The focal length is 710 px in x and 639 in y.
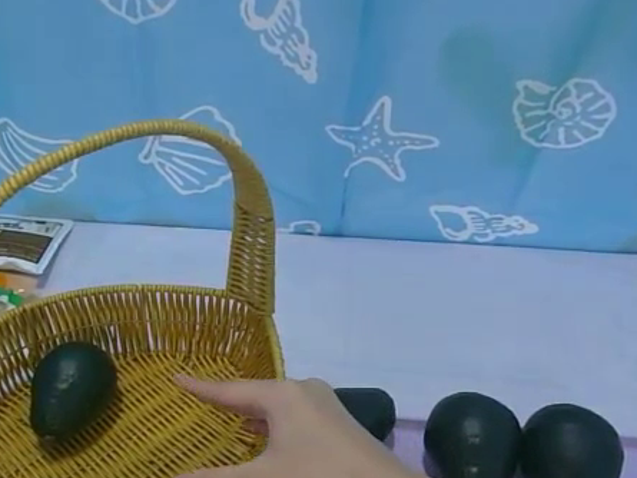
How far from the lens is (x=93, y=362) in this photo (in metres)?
0.506

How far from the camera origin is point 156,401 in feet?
1.793

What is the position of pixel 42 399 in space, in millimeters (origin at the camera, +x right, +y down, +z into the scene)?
(-200, 127, 482)

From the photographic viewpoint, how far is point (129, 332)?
0.574m

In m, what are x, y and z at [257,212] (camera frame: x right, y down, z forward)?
(-0.041, -0.019, 0.483)

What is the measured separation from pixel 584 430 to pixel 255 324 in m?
0.245

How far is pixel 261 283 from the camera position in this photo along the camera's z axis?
0.525 metres

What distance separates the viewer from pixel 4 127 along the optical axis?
0.667 meters

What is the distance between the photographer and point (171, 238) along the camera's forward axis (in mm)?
694

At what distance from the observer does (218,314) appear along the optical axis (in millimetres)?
579

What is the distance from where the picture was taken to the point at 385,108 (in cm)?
67.2

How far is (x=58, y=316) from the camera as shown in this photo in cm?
54.9

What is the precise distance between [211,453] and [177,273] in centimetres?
20.8

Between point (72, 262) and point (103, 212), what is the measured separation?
9.1cm

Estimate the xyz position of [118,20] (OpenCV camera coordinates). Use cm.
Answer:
(-16.6, -19.7, 60.6)
